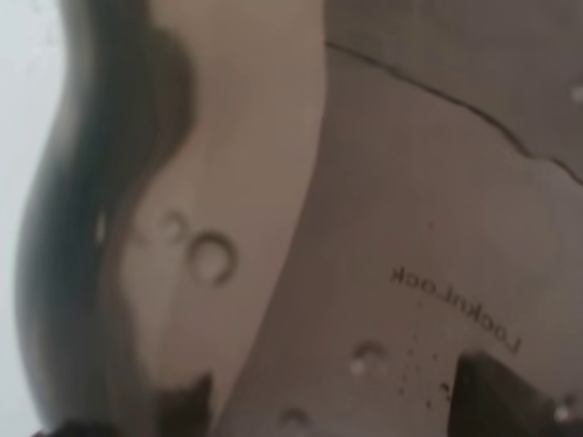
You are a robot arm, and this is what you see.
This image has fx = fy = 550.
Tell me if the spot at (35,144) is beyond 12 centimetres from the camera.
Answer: Yes
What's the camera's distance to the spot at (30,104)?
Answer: 22.7 centimetres
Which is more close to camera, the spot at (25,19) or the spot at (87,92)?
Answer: The spot at (25,19)
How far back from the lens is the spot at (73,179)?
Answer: 24.9 centimetres
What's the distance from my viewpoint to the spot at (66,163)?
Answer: 24.8 centimetres
